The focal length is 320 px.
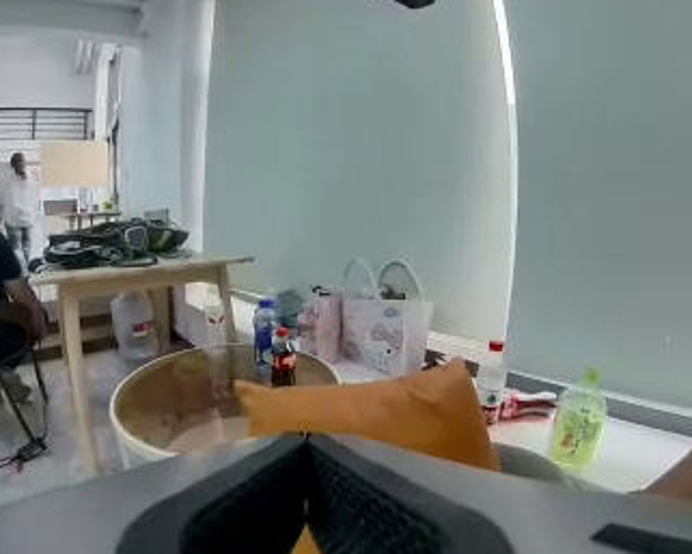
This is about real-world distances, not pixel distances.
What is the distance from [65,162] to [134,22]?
7.522 ft

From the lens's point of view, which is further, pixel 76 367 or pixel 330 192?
pixel 330 192

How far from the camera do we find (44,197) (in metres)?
3.216

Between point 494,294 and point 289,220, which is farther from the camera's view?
point 289,220

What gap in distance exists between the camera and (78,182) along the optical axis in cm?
337.1

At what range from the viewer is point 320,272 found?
1.323 metres

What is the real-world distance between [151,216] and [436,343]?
2.254m

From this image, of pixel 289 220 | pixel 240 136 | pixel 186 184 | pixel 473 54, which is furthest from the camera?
pixel 186 184

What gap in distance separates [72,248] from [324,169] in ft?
3.232

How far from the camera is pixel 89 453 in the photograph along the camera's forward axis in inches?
33.86

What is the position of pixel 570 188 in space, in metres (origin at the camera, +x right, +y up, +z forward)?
(0.535, 0.203, 0.697)

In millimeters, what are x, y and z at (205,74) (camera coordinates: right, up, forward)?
(-850, 1286, 1722)

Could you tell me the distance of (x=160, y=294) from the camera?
2.076 meters

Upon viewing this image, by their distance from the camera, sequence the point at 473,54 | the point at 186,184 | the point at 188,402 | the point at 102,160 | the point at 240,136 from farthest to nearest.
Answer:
the point at 102,160, the point at 186,184, the point at 240,136, the point at 188,402, the point at 473,54

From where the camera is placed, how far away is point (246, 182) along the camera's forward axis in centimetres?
156.8

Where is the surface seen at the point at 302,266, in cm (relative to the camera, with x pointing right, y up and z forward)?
(-18.3, 4.6, 138.3)

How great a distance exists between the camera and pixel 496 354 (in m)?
0.688

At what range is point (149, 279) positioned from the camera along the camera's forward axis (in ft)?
3.167

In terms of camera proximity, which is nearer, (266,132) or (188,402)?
(188,402)

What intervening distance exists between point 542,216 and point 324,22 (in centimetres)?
107.7

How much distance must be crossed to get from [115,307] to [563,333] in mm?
2271

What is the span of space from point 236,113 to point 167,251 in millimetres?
831

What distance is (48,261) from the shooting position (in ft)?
2.756
